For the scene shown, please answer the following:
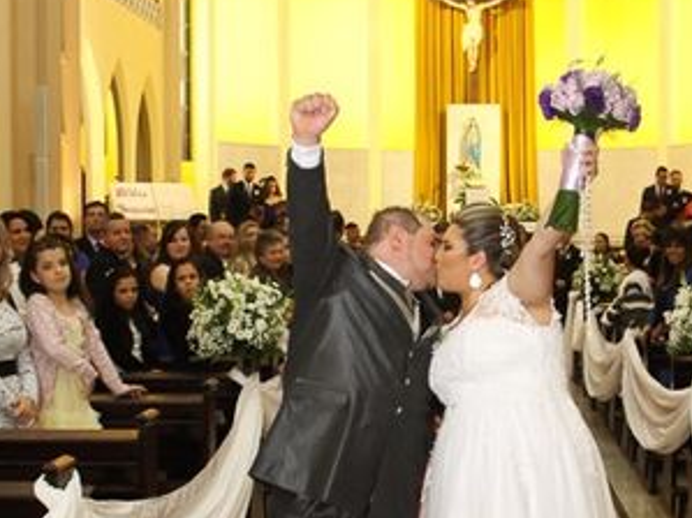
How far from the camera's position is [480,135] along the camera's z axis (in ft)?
84.3

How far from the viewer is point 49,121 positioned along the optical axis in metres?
15.9

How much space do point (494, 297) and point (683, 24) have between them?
71.0 feet

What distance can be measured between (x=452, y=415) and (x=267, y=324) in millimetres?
3505

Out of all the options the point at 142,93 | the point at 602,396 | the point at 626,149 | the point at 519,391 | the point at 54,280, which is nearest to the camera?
the point at 519,391

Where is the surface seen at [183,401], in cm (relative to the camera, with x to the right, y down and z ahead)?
(-77, 68, 729)

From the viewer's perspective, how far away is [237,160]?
24404mm

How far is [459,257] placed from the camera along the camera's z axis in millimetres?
4494

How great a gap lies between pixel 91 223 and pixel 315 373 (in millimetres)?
7740

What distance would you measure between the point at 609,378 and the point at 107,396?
587cm

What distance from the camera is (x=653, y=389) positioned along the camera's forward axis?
29.8 ft

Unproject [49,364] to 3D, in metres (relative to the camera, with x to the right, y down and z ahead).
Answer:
(-1.32, 0.47, 6.86)

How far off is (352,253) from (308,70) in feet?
71.2

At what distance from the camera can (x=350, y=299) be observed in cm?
454

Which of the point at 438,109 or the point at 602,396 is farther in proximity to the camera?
the point at 438,109

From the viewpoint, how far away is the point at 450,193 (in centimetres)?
2519

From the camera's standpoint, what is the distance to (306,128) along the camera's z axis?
439 centimetres

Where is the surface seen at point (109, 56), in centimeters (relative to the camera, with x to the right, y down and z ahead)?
(-296, -254, 1947)

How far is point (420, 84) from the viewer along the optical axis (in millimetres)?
26230

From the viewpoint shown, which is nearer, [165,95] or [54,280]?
[54,280]

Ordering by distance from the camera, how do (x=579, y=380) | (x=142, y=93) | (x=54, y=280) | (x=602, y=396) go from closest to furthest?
(x=54, y=280), (x=602, y=396), (x=579, y=380), (x=142, y=93)

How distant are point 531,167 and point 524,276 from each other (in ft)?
71.8

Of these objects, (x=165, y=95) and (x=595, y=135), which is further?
(x=165, y=95)
